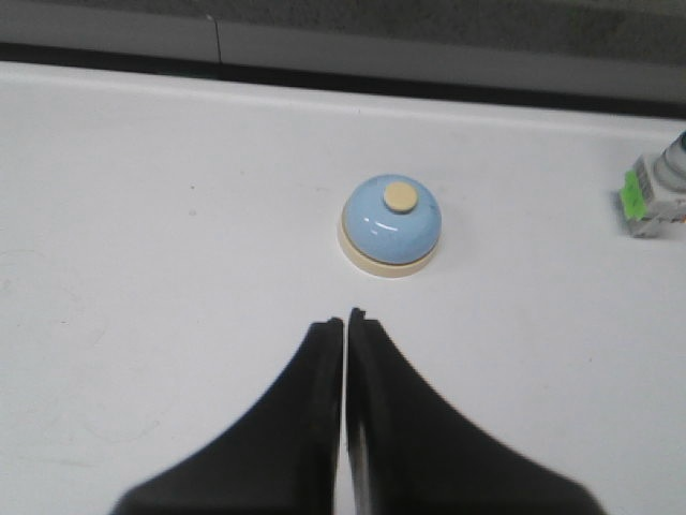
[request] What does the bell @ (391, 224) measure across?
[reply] around 60 mm
